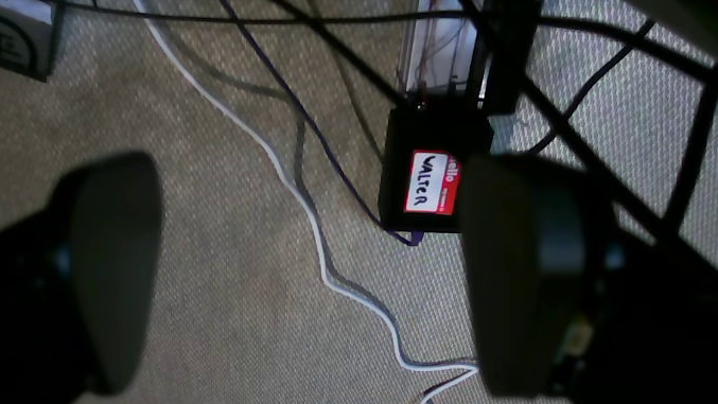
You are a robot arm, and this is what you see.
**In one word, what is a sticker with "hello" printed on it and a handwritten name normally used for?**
Identification

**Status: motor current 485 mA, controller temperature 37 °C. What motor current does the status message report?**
The reported motor current is 485 mA.

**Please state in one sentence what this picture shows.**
The picture shows a black box bearing a name sticker that reads "WALTER", with several dark cables and a pale cord around it and dark, blurred gripper fingers at the left and right edges.

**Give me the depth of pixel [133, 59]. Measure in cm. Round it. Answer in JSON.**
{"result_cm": 44}

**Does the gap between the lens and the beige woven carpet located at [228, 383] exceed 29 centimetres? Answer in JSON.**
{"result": true}

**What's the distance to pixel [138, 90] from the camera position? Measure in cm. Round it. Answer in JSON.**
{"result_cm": 46}

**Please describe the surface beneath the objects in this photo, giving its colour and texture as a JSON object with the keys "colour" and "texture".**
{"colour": "beige-grey", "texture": "woven"}

